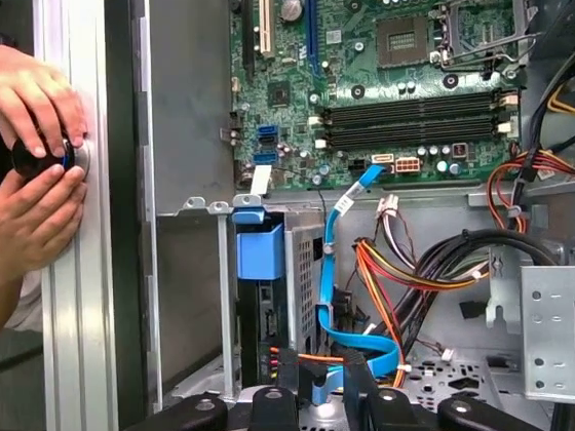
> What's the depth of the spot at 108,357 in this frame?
about 46.6 cm
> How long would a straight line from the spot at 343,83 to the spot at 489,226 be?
about 17.2 cm
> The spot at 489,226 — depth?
about 32.7 cm
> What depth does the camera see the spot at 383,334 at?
about 28.3 cm
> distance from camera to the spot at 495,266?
about 27.7 cm
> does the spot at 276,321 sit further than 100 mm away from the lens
yep
